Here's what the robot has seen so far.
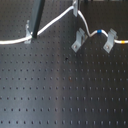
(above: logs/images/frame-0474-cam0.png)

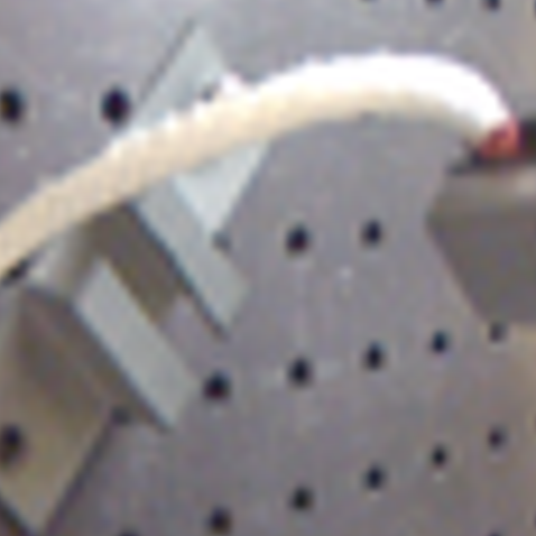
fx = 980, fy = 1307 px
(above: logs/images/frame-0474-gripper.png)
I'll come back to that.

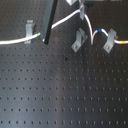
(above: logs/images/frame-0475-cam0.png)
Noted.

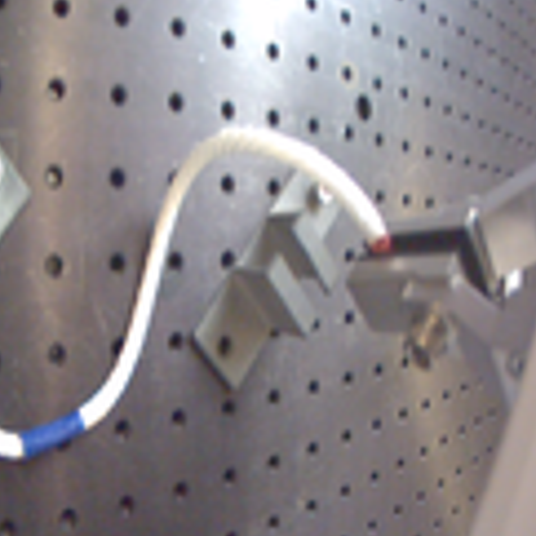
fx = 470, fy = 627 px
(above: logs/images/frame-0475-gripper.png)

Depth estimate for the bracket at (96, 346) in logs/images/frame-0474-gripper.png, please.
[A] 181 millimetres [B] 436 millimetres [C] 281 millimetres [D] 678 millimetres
[A]

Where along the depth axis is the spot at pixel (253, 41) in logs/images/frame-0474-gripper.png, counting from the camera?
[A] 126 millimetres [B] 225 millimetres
[B]

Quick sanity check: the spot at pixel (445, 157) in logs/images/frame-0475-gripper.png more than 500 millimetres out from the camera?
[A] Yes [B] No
[B]

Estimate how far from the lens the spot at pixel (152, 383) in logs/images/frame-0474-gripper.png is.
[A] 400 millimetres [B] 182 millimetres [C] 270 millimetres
[B]

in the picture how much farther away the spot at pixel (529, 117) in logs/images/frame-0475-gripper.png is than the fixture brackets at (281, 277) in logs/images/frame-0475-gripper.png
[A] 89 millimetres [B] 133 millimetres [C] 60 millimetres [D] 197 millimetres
[D]

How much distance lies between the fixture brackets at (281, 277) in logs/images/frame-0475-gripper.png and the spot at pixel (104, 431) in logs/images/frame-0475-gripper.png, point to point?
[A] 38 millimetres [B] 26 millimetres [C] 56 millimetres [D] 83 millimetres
[D]

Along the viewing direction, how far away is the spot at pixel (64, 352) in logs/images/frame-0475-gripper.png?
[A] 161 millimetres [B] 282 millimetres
[A]

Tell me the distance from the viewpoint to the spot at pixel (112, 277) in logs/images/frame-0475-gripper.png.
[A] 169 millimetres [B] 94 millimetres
[A]

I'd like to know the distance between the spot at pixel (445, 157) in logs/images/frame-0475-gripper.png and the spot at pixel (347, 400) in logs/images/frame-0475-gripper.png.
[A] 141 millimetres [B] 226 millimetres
[A]

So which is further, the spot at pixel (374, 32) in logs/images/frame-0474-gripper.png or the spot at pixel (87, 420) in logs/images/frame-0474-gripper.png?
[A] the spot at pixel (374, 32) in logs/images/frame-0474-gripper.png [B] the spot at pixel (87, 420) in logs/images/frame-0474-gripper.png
[A]

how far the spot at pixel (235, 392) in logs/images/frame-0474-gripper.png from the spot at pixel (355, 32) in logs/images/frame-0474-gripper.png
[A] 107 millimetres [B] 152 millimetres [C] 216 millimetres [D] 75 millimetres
[D]

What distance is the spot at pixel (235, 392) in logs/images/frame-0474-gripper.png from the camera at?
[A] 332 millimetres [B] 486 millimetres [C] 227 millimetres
[C]

